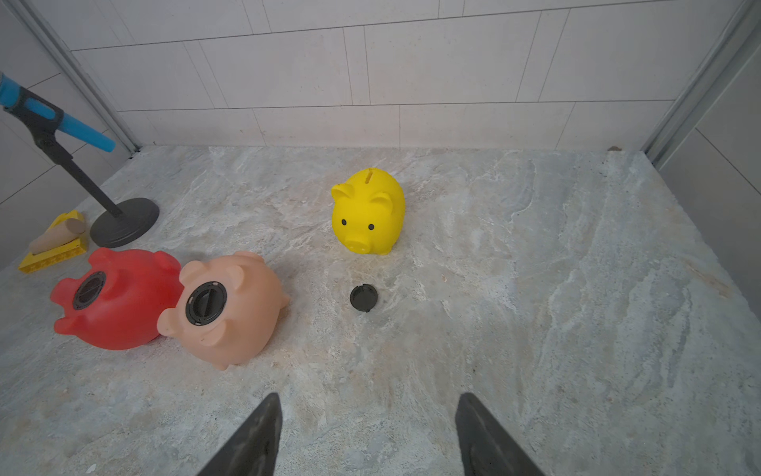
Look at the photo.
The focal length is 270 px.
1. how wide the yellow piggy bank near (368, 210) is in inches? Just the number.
3.7
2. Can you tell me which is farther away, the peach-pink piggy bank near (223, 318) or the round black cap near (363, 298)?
round black cap
